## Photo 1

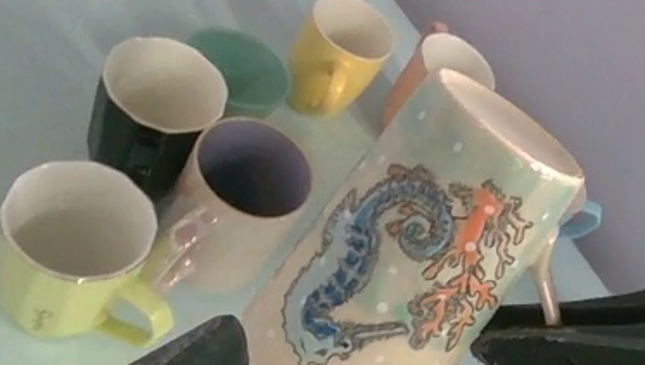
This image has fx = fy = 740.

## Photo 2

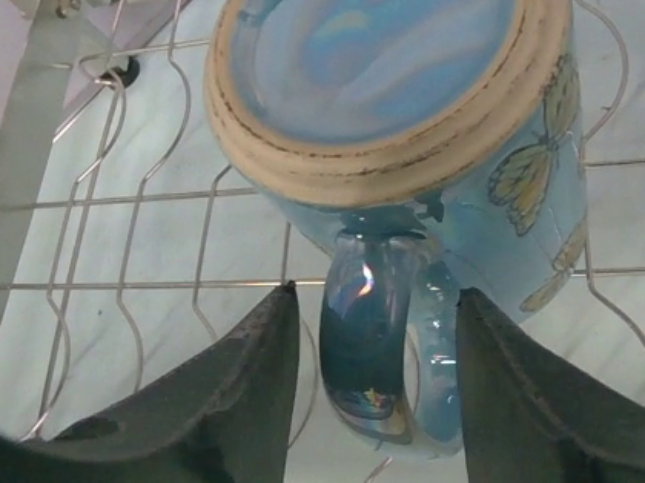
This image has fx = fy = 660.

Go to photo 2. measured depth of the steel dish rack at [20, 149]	33.2 cm
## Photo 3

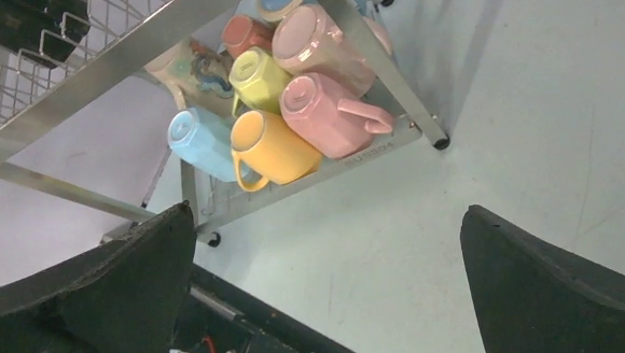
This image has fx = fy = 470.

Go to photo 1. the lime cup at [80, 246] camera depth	50.3 cm
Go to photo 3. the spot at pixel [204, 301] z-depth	70.8 cm
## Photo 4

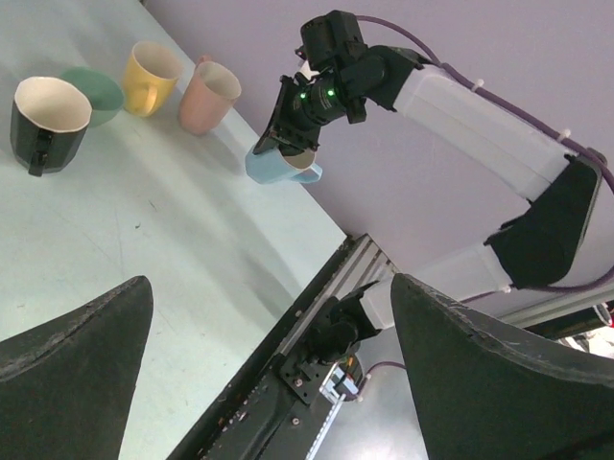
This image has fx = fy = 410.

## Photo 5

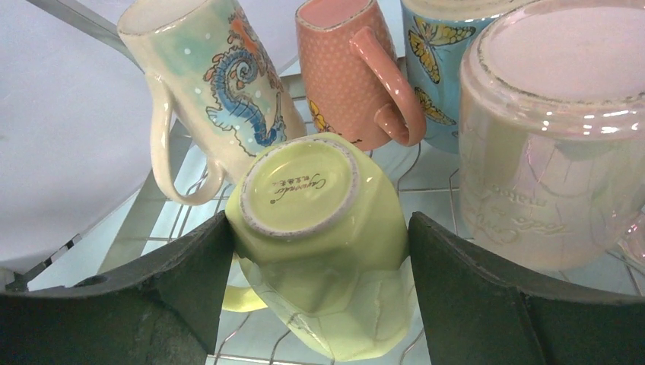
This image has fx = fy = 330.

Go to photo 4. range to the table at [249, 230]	71.7 cm
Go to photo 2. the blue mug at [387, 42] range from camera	14.0 cm
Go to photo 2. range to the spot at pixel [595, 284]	25.8 cm
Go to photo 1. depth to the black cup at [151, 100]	56.6 cm
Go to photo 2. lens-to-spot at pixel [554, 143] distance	13.9 cm
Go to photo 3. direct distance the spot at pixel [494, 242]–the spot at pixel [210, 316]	63.5 cm
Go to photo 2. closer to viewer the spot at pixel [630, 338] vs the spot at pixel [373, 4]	The spot at pixel [373, 4]
